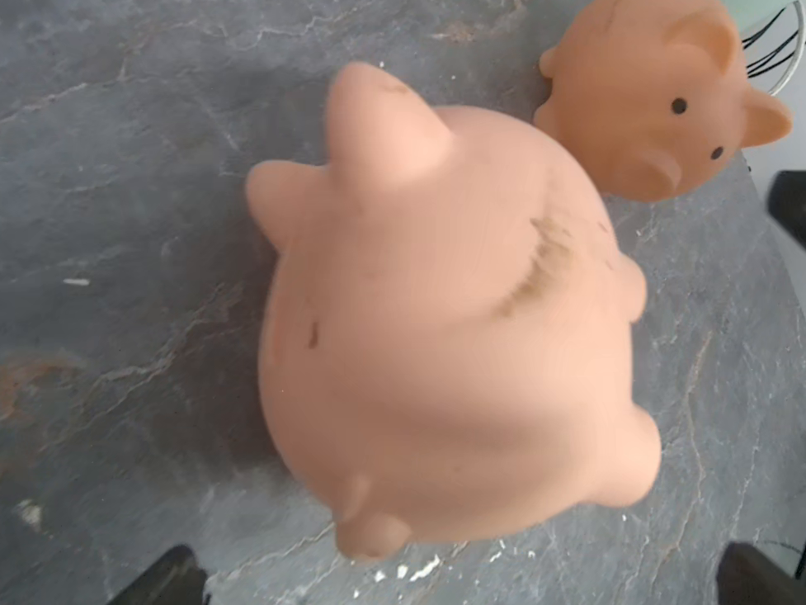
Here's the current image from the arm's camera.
how far from the pig @ (x=441, y=324) are the gripper tips right now Answer: 3.9 cm
